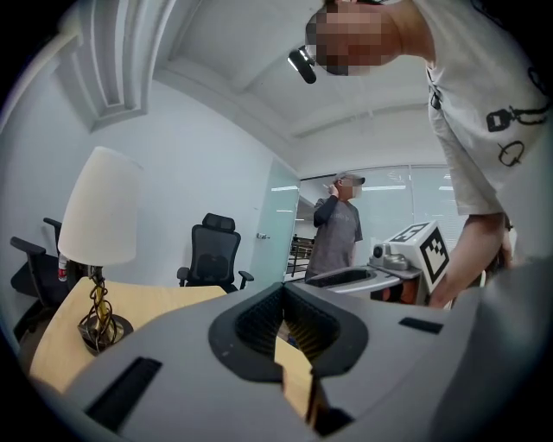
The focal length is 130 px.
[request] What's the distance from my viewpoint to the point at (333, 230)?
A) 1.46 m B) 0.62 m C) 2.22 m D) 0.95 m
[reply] D
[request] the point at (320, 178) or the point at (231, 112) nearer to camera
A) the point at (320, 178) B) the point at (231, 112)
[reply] B
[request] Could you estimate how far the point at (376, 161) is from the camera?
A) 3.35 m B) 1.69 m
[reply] B
